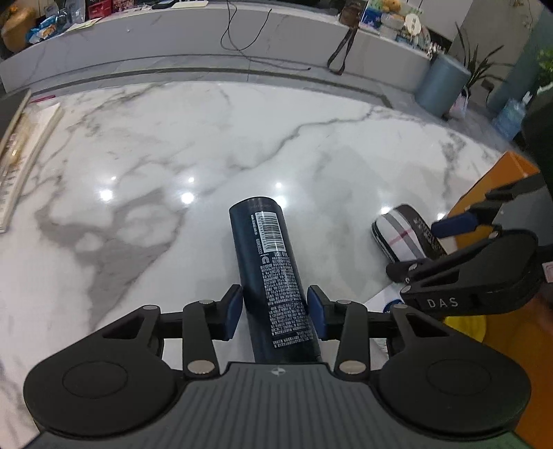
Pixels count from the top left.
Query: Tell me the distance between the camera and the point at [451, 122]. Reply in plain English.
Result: 1364 mm.
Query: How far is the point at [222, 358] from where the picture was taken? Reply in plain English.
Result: Somewhere near 157 mm.
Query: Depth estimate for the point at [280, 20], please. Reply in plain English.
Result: The camera is 1047 mm from the point at [280, 20].
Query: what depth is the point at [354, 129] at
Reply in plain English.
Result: The point at [354, 129] sits about 313 mm away.
